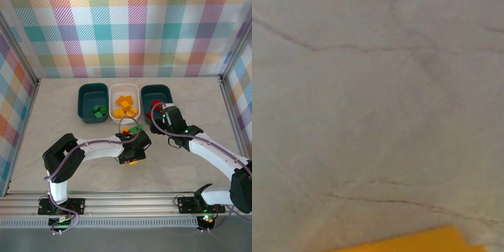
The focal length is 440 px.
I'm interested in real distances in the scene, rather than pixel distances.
Prompt: Distance of point (502, 97) relative to point (484, 158)?
Response: Approx. 1.4 cm

Prompt: How far is point (502, 97) from where the picture was taken?
Response: Approx. 9.6 cm

Prompt: Let me know the depth of point (484, 158).
Response: Approx. 9.9 cm

Prompt: Need depth of point (266, 85) from the camera.
Response: Approx. 8.9 cm

Prompt: Distance of point (308, 96) from the lens?
Response: Approx. 9.1 cm

Prompt: How far away from the viewer does point (258, 225) sit?
Response: Approx. 9.7 cm

Prompt: Estimate the camera's range to point (370, 237).
Response: Approx. 10.1 cm

